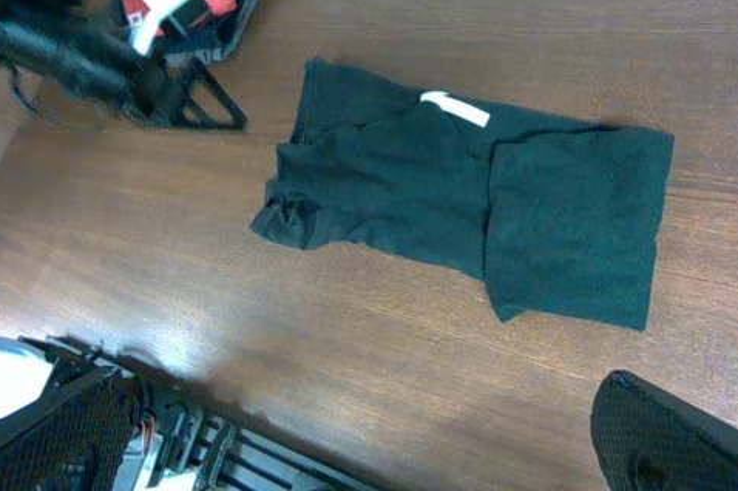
depth of the dark grey-green cloth garment at x=517, y=203
Give it in centimeters.
Answer: 46.7 cm
How far must the arm move sideways so the gripper is aligned with the dark grey-green cloth garment at x=517, y=203? Give it in centimeters.
Answer: Right: 14.3 cm
